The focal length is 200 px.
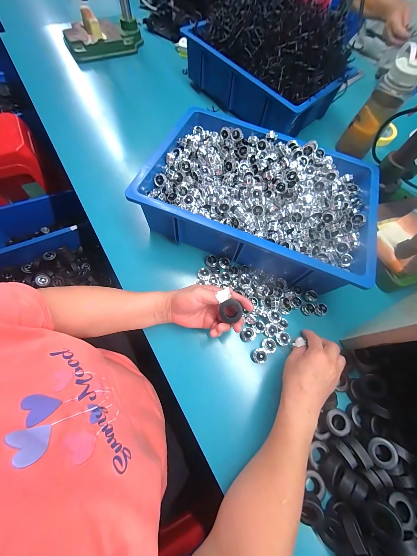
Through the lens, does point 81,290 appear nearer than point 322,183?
Yes

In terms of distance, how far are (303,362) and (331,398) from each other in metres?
0.080

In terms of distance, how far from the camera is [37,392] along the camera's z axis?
194mm

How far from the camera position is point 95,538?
6.40 inches

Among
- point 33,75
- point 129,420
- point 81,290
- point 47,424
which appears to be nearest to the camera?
point 47,424

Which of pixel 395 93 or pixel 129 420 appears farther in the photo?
pixel 395 93

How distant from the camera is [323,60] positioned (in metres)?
0.568

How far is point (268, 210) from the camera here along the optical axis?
1.336 feet

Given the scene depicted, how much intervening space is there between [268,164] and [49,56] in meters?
1.206

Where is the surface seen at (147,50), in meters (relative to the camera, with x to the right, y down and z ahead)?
(-0.257, -0.953, 0.858)

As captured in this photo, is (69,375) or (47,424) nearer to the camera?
(47,424)

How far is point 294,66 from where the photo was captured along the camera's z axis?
0.568 meters

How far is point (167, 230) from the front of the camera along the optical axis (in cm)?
46.8

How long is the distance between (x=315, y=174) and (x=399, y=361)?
403 millimetres

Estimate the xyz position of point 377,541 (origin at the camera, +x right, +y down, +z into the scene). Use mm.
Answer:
(222, 347, 270)

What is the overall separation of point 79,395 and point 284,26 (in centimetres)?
97.1

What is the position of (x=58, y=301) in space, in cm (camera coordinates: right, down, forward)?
(-23.3, 3.7, 31.7)

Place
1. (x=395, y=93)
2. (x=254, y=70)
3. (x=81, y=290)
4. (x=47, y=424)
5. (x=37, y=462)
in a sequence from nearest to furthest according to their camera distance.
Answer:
(x=37, y=462) < (x=47, y=424) < (x=81, y=290) < (x=395, y=93) < (x=254, y=70)

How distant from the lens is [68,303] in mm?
321

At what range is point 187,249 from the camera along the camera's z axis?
1.512ft

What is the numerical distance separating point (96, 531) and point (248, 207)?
17.94 inches

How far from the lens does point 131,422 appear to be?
0.908 ft

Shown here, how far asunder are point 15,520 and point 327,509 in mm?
379
